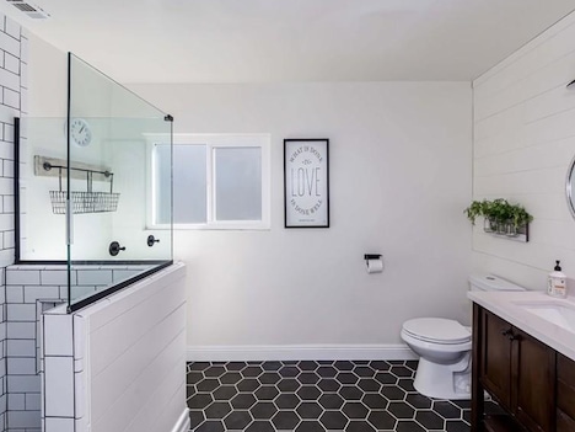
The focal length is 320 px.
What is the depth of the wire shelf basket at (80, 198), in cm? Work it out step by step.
Edge pixels: (49, 194), (119, 194)
Actual size ≈ 30.7 cm
Size in the image = 119 − 49 = 70 px
Distance from the camera = focal length × actual size / size in the image = 320 × 30.7 / 70 = 140.3 cm
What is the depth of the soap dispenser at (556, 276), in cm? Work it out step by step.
Edge pixels: (558, 259), (556, 297)
Actual size ≈ 20.1 cm
Size in the image = √((558 − 556)² + (297 − 259)²) = 38 px
Distance from the camera = focal length × actual size / size in the image = 320 × 20.1 / 38 = 169.3 cm
